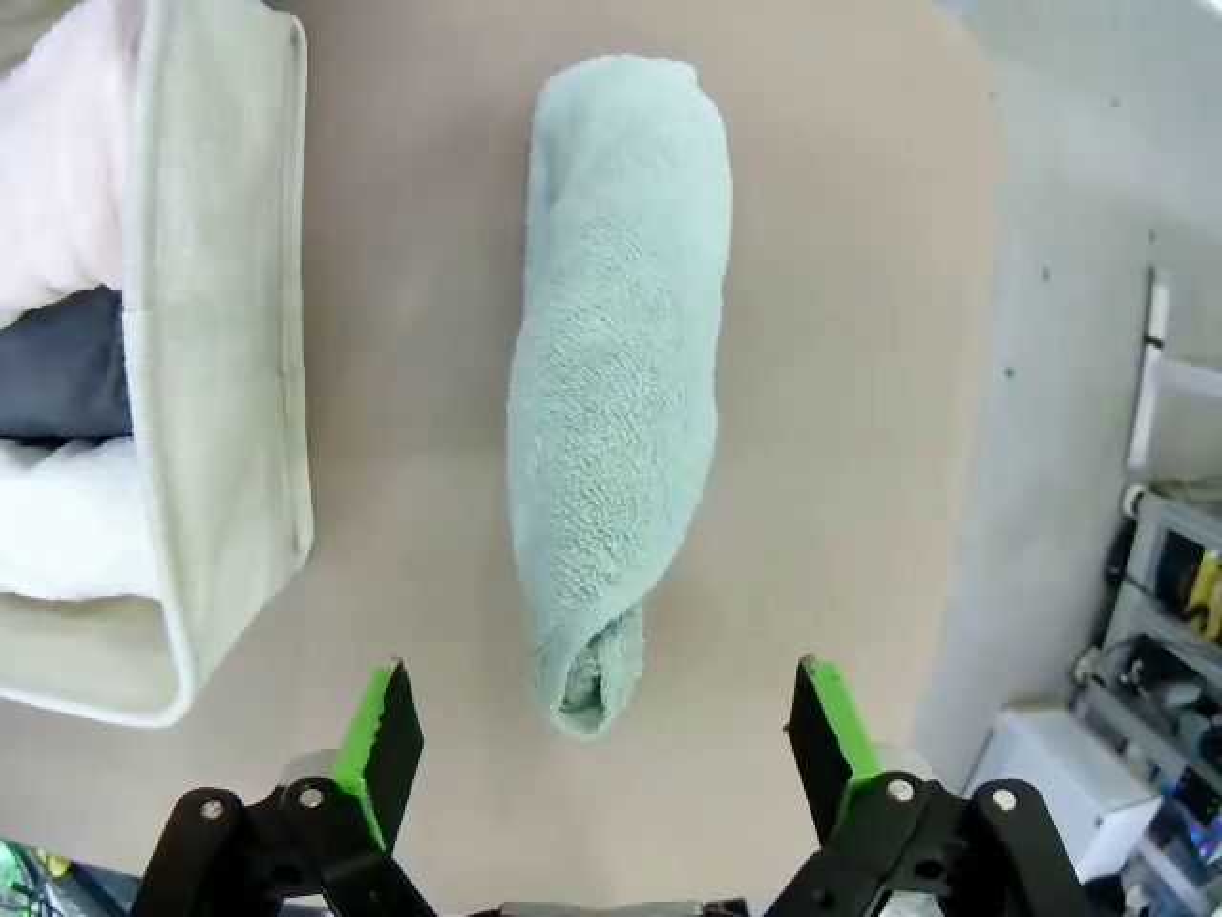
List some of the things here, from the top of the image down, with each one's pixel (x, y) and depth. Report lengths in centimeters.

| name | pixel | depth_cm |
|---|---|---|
| dark gray towel | [62, 365] | 21.2 |
| rolled light green towel | [611, 404] | 16.7 |
| gray metal shelf | [1159, 516] | 138.4 |
| white towel | [73, 522] | 22.5 |
| gray metal shelf | [1135, 612] | 144.4 |
| gray metal shelf | [1161, 747] | 126.0 |
| white box | [1100, 810] | 120.0 |

